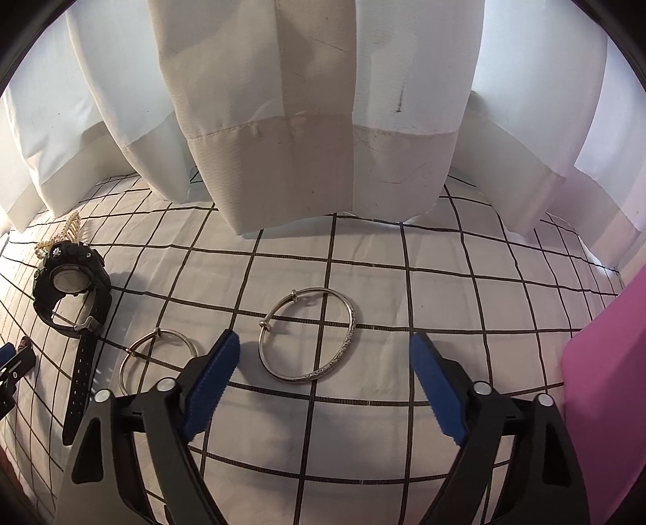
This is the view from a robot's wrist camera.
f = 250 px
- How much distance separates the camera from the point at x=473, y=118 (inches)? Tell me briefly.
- Somewhere near 6 inches.
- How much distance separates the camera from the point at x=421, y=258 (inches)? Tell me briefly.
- Somewhere near 6 inches.
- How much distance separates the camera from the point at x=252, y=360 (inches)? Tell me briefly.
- Somewhere near 4 inches.
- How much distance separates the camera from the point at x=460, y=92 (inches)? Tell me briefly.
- Somewhere near 4 inches.
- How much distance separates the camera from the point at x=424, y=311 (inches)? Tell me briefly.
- Somewhere near 5 inches.
